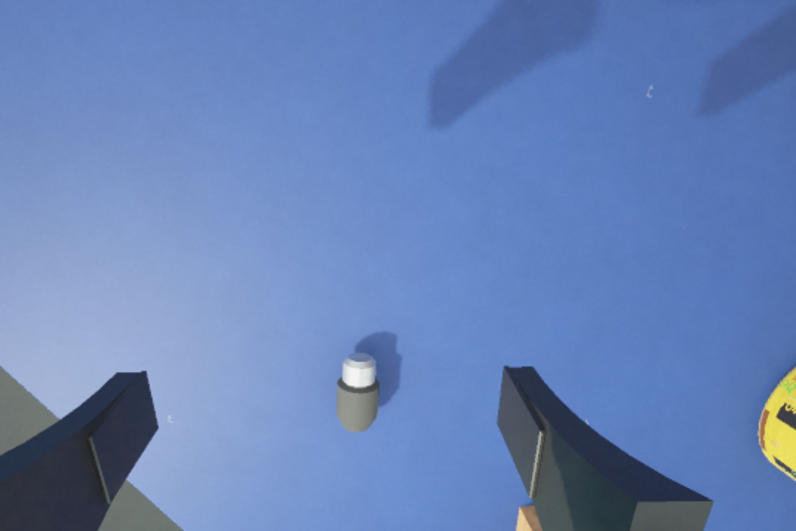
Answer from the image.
Question: Where's pixel (218, 334) relative to the claw, left or right?
Answer: left

Question: how much further does the gripper need to advance to be level with the plug
Measure in m.
Answer: 0.092

Question: side-to-side offset of pixel (3, 261) from fingertips
Measure in m. Positive means right.
Answer: -0.151

Question: What's the left-right separation from the fingertips to the plug? Measure in m. Count right as positive.
Answer: 0.007

Question: How far does the TCP still need to travel forward to reach the level of pixel (3, 261)? Measure in m.
Answer: 0.106

